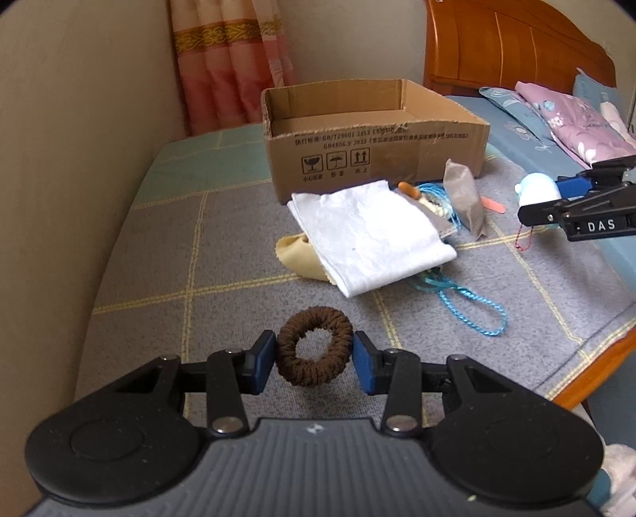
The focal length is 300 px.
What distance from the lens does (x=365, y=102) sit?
45.8 centimetres

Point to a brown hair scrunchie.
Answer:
[315,352]

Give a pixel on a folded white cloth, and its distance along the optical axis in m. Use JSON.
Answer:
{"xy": [370, 235], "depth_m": 0.215}

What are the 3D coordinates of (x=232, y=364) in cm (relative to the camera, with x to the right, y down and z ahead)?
(-2.7, 3.3, 9.3)

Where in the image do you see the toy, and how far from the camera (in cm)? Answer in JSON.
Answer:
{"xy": [537, 191], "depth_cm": 19.8}

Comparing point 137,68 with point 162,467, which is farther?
point 137,68

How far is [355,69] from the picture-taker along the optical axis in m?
1.044

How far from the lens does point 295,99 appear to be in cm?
43.7

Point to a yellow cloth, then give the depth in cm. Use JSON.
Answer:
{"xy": [298, 255], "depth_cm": 21.6}

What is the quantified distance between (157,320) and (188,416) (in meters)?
0.088

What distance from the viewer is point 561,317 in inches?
7.37

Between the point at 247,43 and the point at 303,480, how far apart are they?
0.859 metres

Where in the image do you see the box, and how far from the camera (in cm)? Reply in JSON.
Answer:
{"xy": [378, 151], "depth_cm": 27.5}

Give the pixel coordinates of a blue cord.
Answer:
[469,306]

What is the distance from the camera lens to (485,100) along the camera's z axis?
3.167ft

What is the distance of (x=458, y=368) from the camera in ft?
0.281

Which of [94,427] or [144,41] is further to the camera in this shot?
[144,41]

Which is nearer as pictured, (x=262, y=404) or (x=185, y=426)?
(x=185, y=426)

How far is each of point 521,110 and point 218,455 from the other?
125.2 cm

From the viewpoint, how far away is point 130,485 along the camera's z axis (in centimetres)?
3.5

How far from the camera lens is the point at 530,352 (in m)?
0.172

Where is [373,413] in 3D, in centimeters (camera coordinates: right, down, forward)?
(3.6, 8.7, 16.1)

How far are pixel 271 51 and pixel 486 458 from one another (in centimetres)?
89.9
